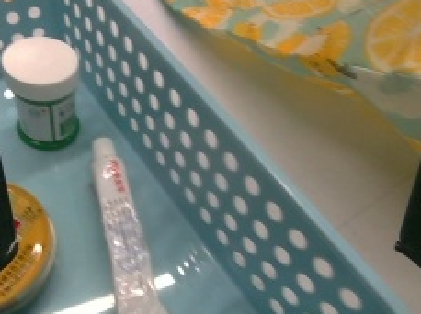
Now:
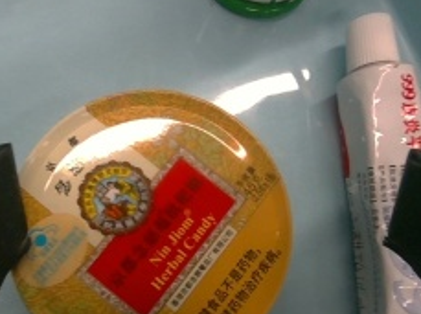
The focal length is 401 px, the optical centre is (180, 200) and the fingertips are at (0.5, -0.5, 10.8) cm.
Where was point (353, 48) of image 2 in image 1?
[93, 154]
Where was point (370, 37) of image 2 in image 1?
[100, 147]
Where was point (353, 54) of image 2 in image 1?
[93, 157]
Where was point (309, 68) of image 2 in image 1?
[79, 170]
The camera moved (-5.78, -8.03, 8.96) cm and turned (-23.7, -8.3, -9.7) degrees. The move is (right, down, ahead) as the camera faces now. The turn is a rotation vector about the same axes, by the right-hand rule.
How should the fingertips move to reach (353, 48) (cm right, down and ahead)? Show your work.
Match in image 1: (93, 154)
Lens distortion: small
Without the rotation = (93, 154) rotated by (23.7, 8.3, 9.7) degrees = (170, -42)
Parallax in x = 170 − 353 = -183 px
Pixels from centre = 170 − 180 = -10 px
Depth = (focal length × move right − pixels from centre × move ahead) ÷ parallax = (401 × (-5.78) − (-10) × 8.96) ÷ (-183) = (-2317.78 − (-89.6)) ÷ (-183) = -2228.18 ÷ (-183) = 12.2 cm
Right of the camera = (x − centre x) × depth ÷ focal length = (353 − 180) × 12.2 ÷ 401 = 5.3 cm
Down from the camera = (y − centre y) × depth ÷ focal length = (48 − 200) × 12.2 ÷ 401 = -4.6 cm
From the fingertips = (right, down, depth) − fingertips = (5.3, -4.6, 12.2) − (0.5, -0.5, 10.8) = (4.8, -4.1, 1.4) cm
Would closing now pinch that exact spot? no
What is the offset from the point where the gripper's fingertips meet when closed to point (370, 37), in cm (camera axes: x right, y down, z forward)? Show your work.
Match in image 1: (100, 147)
Lens distortion: small
Without the rotation = (100, 147) rotated by (23.7, 8.3, 9.7) degrees = (179, -50)
Parallax in x = 179 − 370 = -191 px
Pixels from centre = 179 − 180 = -1 px
Depth = (focal length × move right − pixels from centre × move ahead) ÷ parallax = (401 × (-5.78) − (-1) × 8.96) ÷ (-191) = (-2317.78 − (-8.96)) ÷ (-191) = -2308.82 ÷ (-191) = 12.1 cm
Right of the camera = (x − centre x) × depth ÷ focal length = (370 − 180) × 12.1 ÷ 401 = 5.7 cm
Down from the camera = (y − centre y) × depth ÷ focal length = (37 − 200) × 12.1 ÷ 401 = -4.9 cm
From the fingertips = (right, down, depth) − fingertips = (5.7, -4.9, 12.1) − (0.5, -0.5, 10.8) = (5.2, -4.4, 1.3) cm
Would closing now pinch that exact spot? no
